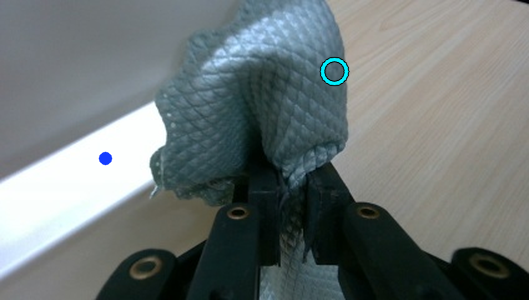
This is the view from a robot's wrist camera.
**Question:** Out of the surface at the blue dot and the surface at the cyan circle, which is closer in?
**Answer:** the surface at the cyan circle

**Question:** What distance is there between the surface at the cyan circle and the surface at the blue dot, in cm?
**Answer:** about 18.6 cm

